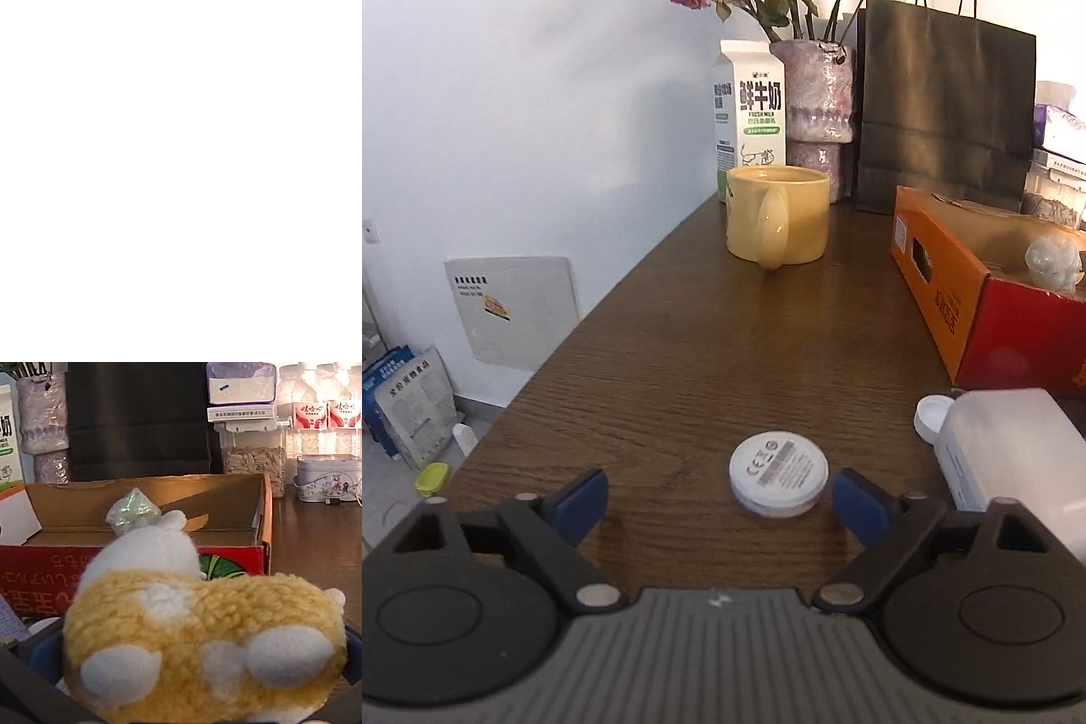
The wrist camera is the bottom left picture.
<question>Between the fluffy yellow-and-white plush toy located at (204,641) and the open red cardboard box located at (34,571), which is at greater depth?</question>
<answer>The open red cardboard box lies farther out.</answer>
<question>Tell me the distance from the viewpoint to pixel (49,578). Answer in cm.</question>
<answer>It's about 26.9 centimeters away.</answer>
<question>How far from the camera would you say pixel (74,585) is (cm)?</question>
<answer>Roughly 26.6 centimeters from the viewpoint.</answer>
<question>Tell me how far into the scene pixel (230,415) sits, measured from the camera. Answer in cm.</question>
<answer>It's 53.6 centimeters away.</answer>
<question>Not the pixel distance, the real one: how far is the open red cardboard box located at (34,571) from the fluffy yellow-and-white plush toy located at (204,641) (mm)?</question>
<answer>About 205 millimeters, straight-line.</answer>
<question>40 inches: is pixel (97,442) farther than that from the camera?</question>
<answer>no</answer>
